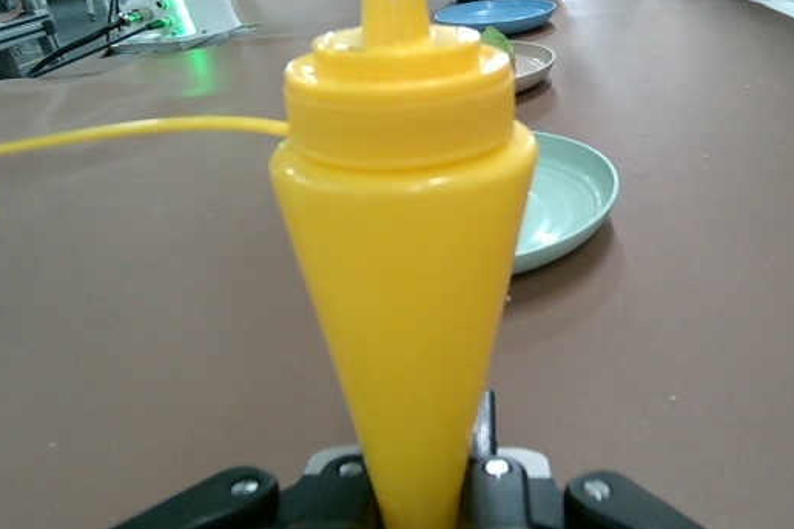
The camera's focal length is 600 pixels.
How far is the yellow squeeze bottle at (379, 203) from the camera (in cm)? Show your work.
Real size ≈ 3.5 cm
Edges: (274, 182), (517, 232)
Size in pixels = √((517 − 274)² + (232 − 182)²) = 248 px
Depth = focal length × real size / size in pixels = 600 × 3.5 / 248 = 8.5 cm
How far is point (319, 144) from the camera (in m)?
0.079
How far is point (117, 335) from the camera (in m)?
0.330
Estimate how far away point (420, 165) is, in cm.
7.8
